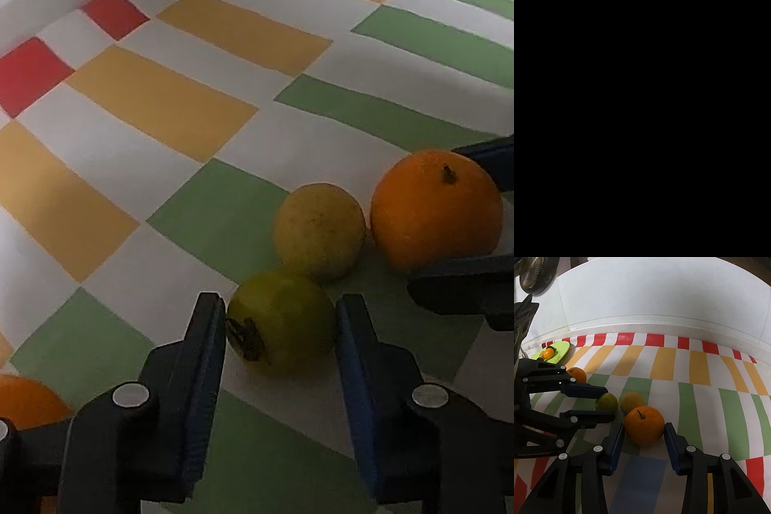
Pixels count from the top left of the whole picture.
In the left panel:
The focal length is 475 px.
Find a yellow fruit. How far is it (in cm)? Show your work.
Pixel: (320, 230)
Opposite edges: (277, 213), (362, 248)
Apparent span = √((362 − 277)² + (248 − 213)²) = 92 px
Actual span ≈ 2.7 cm
Depth = focal length × actual span / apparent span = 475 × 2.7 / 92 = 13.9 cm
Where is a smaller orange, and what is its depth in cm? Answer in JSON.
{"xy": [2, 408], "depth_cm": 9.2}
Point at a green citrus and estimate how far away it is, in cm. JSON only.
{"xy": [280, 330], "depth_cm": 11.0}
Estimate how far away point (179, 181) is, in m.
0.18
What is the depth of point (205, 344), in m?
0.09
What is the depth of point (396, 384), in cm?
7.8
